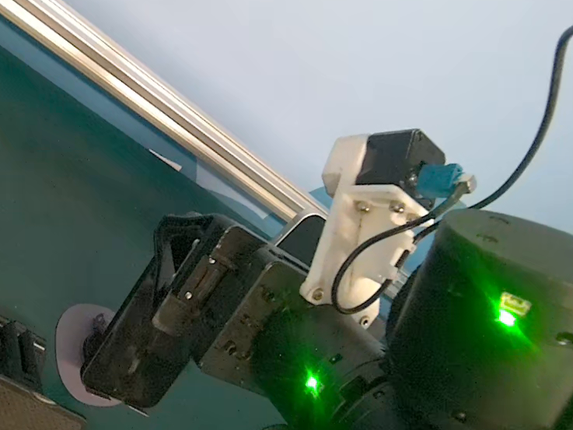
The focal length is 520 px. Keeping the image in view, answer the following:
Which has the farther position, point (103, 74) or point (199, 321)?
point (103, 74)

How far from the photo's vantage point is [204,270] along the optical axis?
250 millimetres

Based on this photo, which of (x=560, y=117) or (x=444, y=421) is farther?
(x=560, y=117)

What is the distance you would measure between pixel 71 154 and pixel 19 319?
0.595ft

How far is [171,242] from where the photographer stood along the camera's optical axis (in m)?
0.28

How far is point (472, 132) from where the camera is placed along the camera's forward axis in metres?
0.65

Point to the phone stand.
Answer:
[71,349]

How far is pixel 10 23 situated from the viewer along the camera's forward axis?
0.46 m

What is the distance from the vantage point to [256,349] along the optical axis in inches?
10.11

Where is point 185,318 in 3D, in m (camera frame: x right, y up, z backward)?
(-0.050, -0.049, -0.257)

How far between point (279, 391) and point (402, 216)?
0.10m

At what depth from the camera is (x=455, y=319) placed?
18.2cm

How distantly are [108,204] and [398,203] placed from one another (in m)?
0.33

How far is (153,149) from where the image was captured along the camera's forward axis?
60.2 centimetres

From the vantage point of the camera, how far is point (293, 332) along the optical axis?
0.25m

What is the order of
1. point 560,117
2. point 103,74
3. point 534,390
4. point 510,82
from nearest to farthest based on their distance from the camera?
point 534,390, point 103,74, point 510,82, point 560,117

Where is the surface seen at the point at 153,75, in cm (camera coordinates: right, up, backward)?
(-13.0, 12.7, -50.3)

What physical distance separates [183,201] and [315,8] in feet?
0.78
